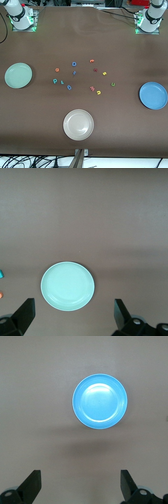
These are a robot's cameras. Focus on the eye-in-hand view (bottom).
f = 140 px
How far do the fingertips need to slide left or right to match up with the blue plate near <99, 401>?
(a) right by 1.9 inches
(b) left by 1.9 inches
a
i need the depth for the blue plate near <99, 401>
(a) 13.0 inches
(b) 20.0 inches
b
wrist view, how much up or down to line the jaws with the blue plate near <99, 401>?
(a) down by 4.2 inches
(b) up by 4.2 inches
b
